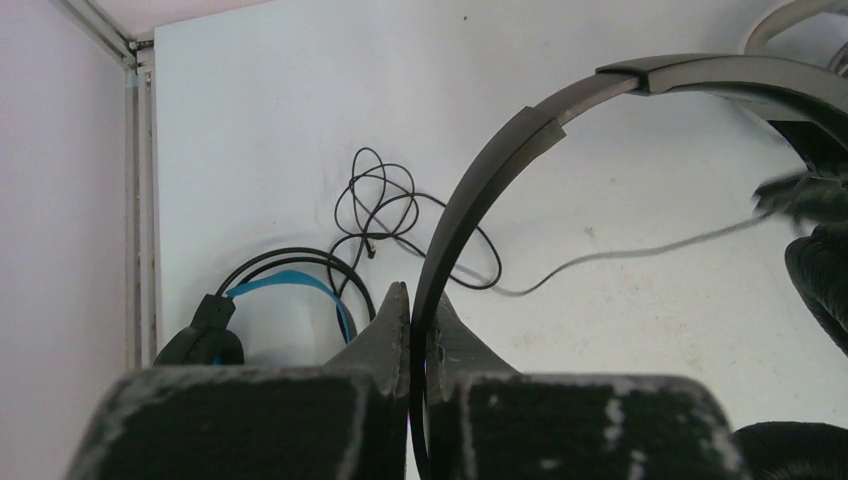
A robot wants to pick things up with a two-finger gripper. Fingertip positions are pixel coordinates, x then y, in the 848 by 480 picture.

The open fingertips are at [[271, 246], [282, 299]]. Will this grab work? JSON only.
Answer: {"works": true}

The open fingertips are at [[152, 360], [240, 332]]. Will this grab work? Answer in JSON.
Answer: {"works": true}

